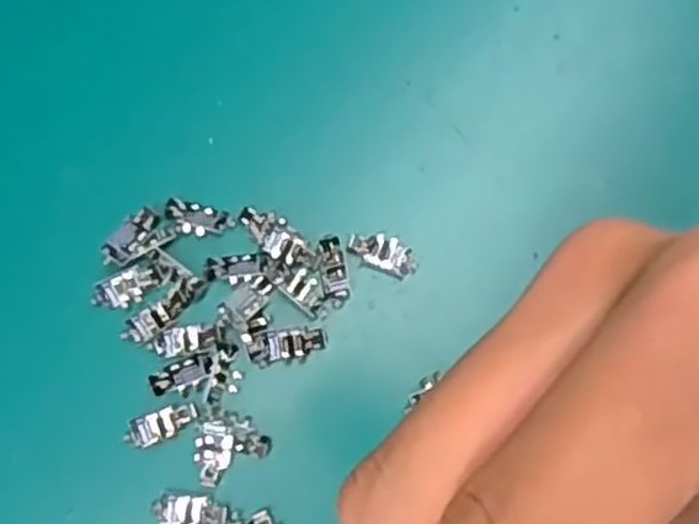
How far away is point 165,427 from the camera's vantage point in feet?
0.99

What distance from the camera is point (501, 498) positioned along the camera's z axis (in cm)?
10.0

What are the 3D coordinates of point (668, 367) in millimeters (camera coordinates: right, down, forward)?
(38, 13, 98)

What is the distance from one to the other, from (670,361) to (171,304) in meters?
0.24

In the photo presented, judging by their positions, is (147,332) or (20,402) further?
(20,402)

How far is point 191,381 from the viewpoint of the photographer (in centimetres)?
30.5

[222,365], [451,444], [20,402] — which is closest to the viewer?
[451,444]

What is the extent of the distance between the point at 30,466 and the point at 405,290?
163mm

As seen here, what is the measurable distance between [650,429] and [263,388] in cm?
22.3

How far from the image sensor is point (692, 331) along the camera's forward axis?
9.9 cm

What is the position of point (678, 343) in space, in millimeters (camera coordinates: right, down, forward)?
(39, 10, 99)

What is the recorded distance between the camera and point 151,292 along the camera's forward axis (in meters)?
0.31

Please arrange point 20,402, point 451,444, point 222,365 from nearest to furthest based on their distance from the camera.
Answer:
1. point 451,444
2. point 222,365
3. point 20,402

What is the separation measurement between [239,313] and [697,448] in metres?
0.22

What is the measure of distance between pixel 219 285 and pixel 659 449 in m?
0.23

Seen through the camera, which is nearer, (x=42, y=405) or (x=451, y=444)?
(x=451, y=444)

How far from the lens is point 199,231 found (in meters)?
0.32

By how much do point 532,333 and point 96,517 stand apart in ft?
0.87

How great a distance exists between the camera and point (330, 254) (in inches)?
12.38

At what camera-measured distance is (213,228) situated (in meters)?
0.32

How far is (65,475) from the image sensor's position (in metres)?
0.34

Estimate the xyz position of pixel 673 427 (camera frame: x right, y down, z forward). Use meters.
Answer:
(0.038, 0.019, 0.097)

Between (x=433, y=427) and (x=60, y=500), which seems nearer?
(x=433, y=427)
